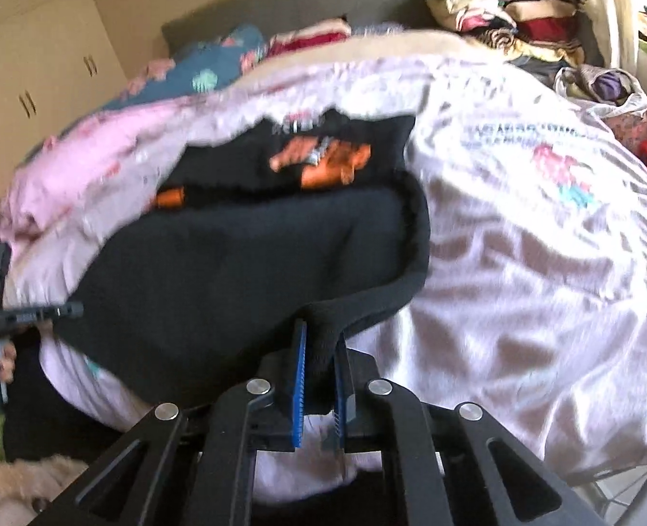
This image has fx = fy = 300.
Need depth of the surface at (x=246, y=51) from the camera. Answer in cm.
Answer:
About 118.6cm.
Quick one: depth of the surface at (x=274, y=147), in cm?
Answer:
About 38.8cm.
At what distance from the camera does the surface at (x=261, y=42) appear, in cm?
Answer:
About 141.0cm.
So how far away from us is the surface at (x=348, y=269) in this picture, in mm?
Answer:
About 225mm.
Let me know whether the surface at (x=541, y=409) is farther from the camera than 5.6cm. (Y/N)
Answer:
Y.
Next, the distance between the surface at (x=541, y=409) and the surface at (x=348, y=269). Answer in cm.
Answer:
About 17.3cm.
